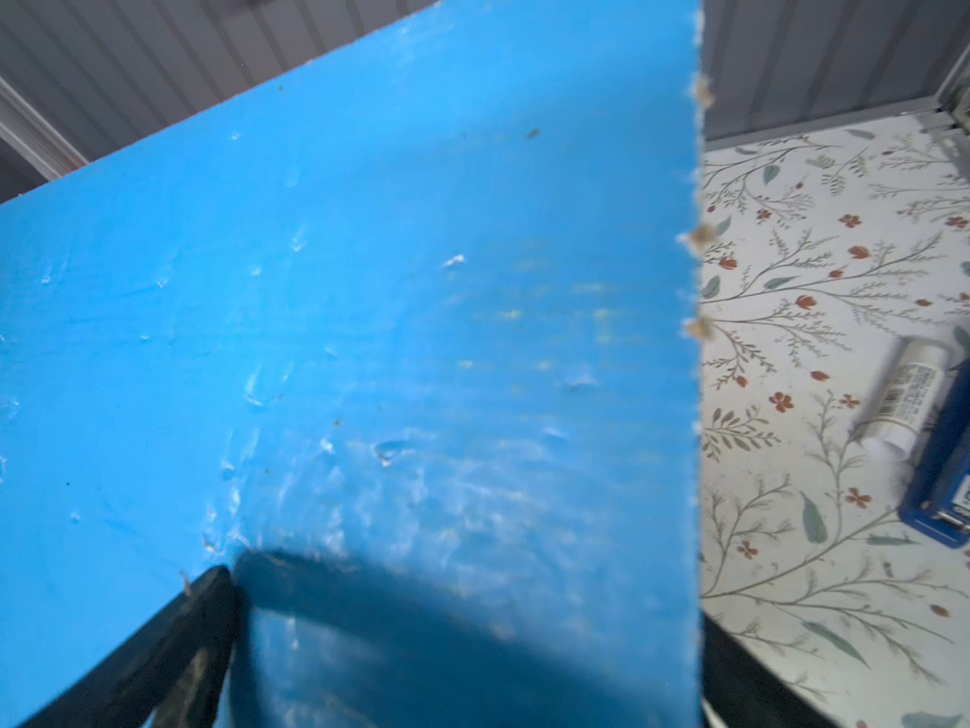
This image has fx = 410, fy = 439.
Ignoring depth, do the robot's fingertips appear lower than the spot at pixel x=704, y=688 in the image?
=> No
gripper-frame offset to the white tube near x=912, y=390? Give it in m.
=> Right 0.358 m, down 0.070 m, forward 0.205 m
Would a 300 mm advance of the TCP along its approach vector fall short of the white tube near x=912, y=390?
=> No
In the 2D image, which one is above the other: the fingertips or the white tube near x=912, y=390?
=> The white tube near x=912, y=390
